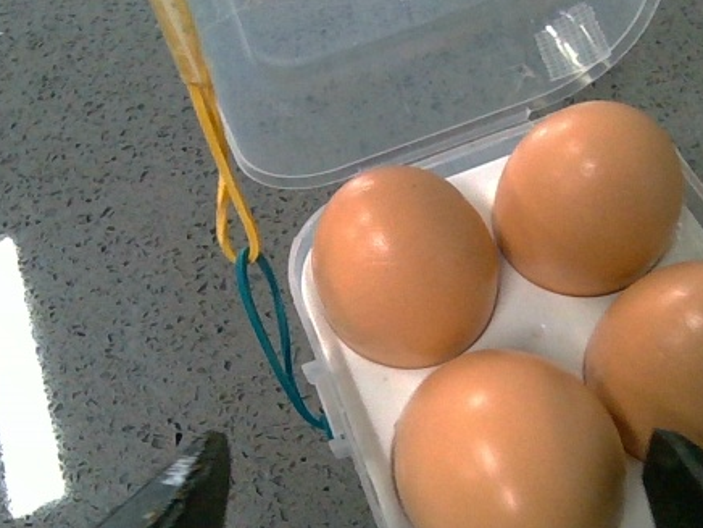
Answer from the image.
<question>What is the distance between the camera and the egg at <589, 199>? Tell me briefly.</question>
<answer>From the viewpoint of this photo, the egg at <589, 199> is 13.6 cm away.</answer>
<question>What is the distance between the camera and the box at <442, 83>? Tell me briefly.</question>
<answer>From the viewpoint of this photo, the box at <442, 83> is 18.0 cm away.</answer>
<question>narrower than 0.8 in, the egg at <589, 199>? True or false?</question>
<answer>False</answer>
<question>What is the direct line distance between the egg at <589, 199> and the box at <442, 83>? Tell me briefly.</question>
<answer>A string stretched from the egg at <589, 199> to the box at <442, 83> would measure 6.5 cm.</answer>
